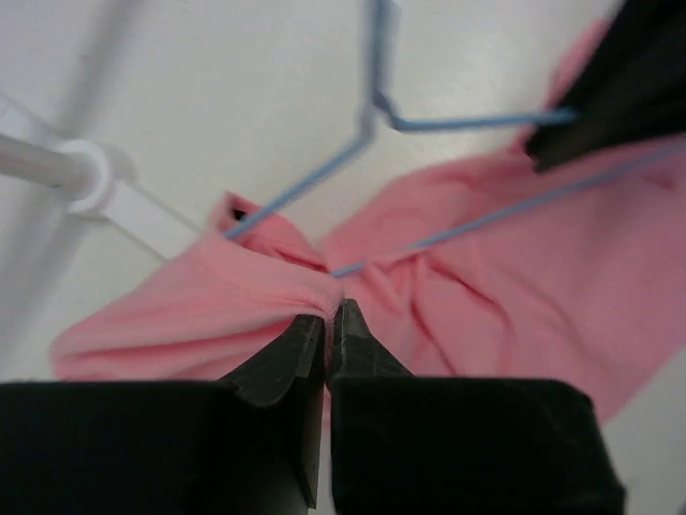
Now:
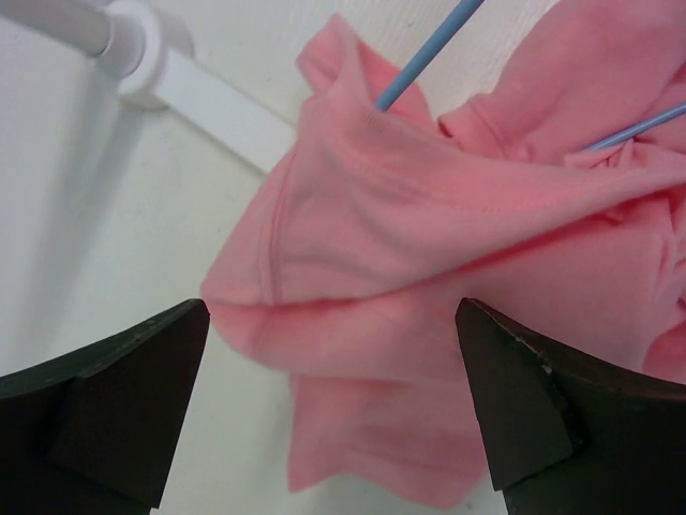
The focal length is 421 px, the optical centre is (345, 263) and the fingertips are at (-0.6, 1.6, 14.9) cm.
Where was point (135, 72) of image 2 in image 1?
[88, 197]
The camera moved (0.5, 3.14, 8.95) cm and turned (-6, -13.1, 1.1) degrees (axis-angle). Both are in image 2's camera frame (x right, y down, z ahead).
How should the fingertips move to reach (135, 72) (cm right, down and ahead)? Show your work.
Match in image 1: (88, 197)
Lens distortion: small
Without the rotation = (88, 197) rotated by (6, 13.1, -1.1) degrees = (201, 164)
Disparity in y = 164 − 72 = 92 px
Pixels from centre = 164 − 263 = -99 px
Depth = (focal length × move down − pixels from centre × move ahead) ÷ disparity = (421 × 3.14 − (-99) × 8.95) ÷ 92 = (1321.94 − (-886.05)) ÷ 92 = 2207.99 ÷ 92 = 24.0 cm
Right of the camera ≈ -12.2 cm
Down from the camera ≈ -11.0 cm
Offset = (right, down, depth) − fingertips = (-12.2, -11.0, 24.0) − (-0.6, 1.6, 14.9) = (-11.6, -12.6, 9.1) cm
Is that point where the fingertips would close? no
